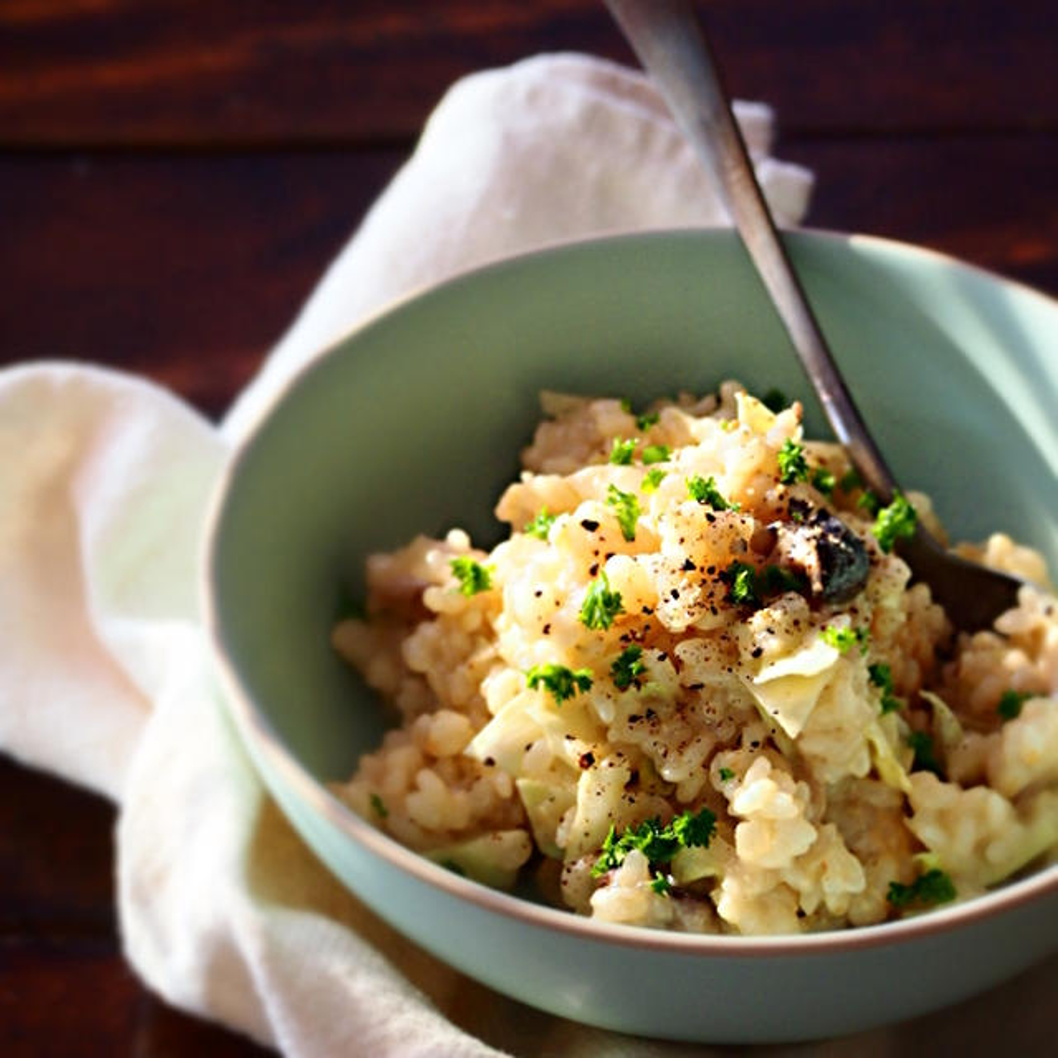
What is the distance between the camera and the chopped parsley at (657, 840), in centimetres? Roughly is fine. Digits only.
46
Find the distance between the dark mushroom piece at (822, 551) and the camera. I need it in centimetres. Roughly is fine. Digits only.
47
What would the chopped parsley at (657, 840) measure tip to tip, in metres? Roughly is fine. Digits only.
0.02
